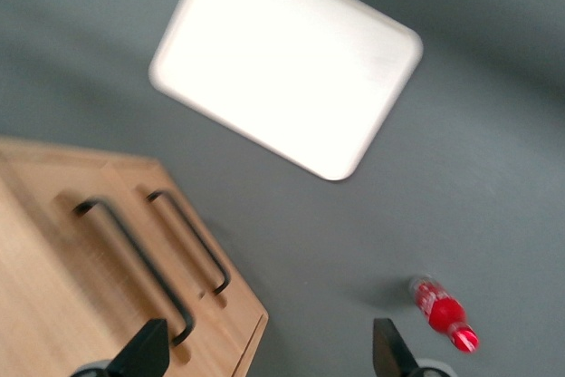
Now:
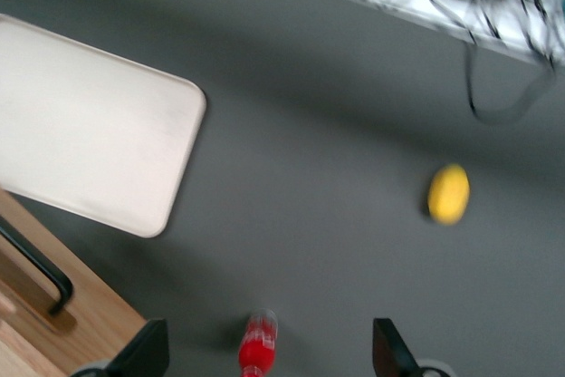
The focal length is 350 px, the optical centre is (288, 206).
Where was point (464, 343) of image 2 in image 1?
out of view
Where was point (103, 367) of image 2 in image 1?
on the gripper
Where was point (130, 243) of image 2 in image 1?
[310, 182]
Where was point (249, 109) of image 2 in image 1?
[463, 69]
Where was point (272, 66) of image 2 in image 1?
[499, 29]
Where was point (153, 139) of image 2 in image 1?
[357, 82]
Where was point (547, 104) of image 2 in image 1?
out of view
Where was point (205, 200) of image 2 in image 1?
[395, 154]
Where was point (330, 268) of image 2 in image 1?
[506, 247]
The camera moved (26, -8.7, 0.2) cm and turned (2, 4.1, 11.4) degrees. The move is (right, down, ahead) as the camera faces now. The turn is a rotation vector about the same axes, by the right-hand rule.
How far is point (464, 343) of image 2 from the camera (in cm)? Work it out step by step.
Same point in image 1: out of view, so can't triangulate
Estimated depth ≈ 61.2 cm
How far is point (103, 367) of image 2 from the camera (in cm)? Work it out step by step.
Same point in image 1: it moves with the camera, so can't triangulate
Estimated depth ≈ 11.1 cm
